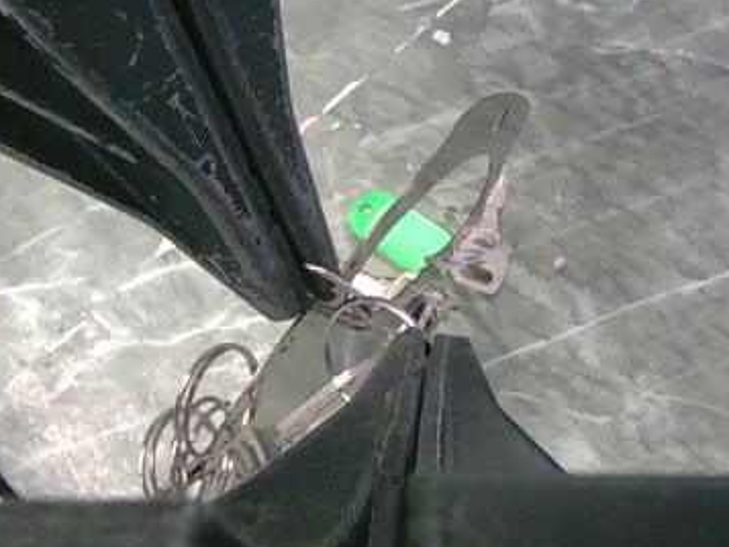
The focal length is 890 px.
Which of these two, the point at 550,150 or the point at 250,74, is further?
the point at 550,150

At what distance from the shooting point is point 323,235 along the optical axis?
15.3 centimetres

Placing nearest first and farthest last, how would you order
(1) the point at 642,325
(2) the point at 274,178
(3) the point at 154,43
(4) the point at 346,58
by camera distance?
1. (3) the point at 154,43
2. (2) the point at 274,178
3. (1) the point at 642,325
4. (4) the point at 346,58

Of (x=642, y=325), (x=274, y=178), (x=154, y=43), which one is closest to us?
(x=154, y=43)

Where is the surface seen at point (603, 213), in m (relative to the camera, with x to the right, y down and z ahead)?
(0.102, -0.026, 0.366)

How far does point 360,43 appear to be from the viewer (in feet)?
1.265

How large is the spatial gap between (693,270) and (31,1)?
0.315 meters

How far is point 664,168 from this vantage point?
36.7 cm

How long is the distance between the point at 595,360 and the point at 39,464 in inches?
8.89

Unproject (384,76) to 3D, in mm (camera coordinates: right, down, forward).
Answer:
(10, -85, 383)

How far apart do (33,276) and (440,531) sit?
37.4 centimetres

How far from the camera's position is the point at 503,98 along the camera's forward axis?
1.237 ft

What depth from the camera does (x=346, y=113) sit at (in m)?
0.381

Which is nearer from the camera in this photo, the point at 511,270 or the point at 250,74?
the point at 250,74

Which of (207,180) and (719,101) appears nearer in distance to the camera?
(207,180)

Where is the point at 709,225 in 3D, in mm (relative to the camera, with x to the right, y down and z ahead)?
(147, -20, 362)

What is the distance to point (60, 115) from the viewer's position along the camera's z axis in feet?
0.447

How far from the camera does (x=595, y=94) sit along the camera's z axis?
0.374 meters

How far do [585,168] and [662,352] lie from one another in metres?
0.084

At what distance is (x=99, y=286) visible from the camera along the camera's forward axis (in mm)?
379

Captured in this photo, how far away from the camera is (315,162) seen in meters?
0.379

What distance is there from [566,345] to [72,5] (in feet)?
0.947

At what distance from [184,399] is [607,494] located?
13.64 inches
